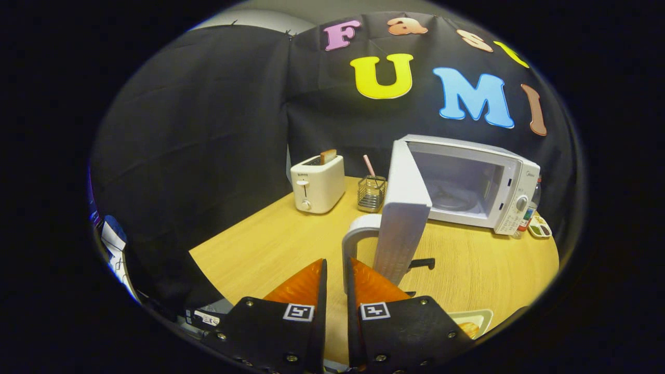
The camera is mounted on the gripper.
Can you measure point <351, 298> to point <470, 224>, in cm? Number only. 44.5
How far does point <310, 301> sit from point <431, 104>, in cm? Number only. 79.6
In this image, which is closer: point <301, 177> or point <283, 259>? point <283, 259>
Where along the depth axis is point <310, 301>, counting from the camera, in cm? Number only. 7.9
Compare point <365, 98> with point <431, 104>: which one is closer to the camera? point <431, 104>
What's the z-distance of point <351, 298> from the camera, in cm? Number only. 8.2
